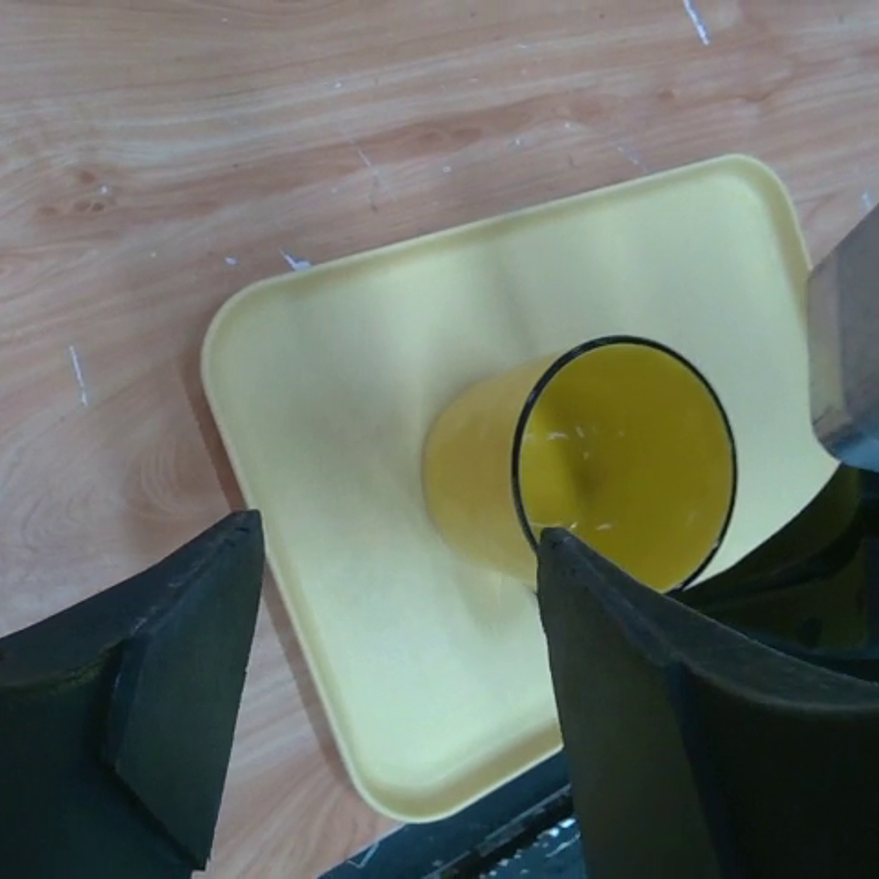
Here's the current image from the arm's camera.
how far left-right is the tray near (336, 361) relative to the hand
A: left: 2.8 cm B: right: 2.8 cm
A
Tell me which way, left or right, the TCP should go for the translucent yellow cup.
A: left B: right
B
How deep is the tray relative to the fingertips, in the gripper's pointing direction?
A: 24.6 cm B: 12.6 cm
B
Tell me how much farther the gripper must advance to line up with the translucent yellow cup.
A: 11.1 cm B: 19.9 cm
A
